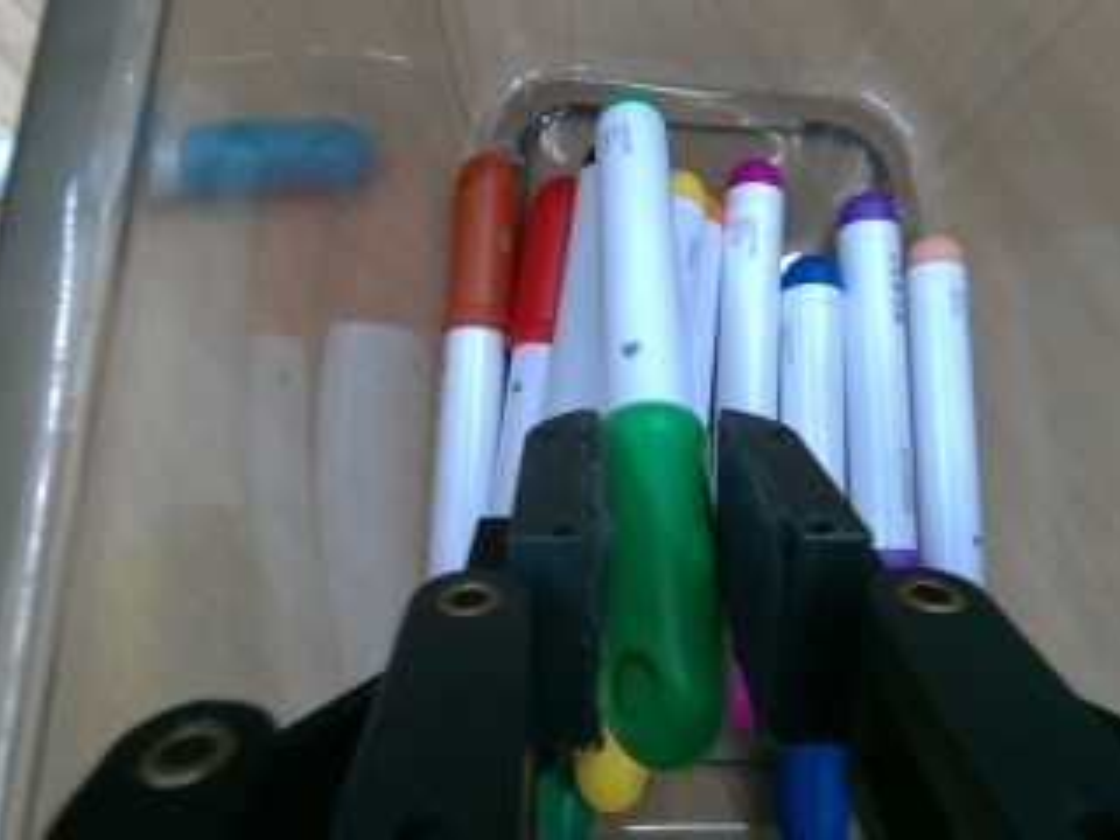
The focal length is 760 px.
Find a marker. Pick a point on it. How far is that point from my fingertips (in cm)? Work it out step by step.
Where the fingertips would meet: pixel (654, 464), depth ≈ 11.2 cm
Marker: pixel (946, 481), depth ≈ 17.2 cm
Forward = object depth - fingertip depth = 17.2 - 11.2 = 6.0 cm
Right of the fingertips ≈ 7.1 cm
Down from the fingertips ≈ 0.7 cm
Total distance = sqrt(forward^2 + right^2 + down^2) = sqrt(6.0^2 + 7.1^2 + 0.7^2) = 9.3 cm
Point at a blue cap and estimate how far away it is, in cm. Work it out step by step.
Location: (257, 155)
Edges: (180, 157), (369, 157)
Size in the image = 369 - 180 = 189 px
Actual size ≈ 4.5 cm
Depth = focal length * actual size / size in the image = 760 * 4.5 / 189 = 18.1 cm
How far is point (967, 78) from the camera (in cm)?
21.8
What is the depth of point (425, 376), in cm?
19.1
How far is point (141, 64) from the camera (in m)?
0.063
